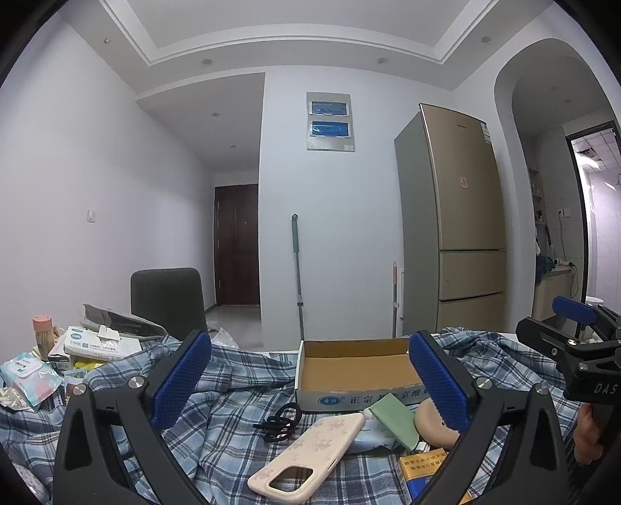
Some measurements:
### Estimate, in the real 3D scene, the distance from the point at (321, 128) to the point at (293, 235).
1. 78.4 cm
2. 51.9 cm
1

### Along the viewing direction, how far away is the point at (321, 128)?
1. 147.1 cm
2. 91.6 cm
1

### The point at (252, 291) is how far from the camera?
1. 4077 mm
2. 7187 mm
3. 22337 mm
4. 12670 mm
1

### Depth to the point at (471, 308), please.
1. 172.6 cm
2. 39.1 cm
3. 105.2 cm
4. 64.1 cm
3

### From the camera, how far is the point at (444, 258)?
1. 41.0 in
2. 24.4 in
1

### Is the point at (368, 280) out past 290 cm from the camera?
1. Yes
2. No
2

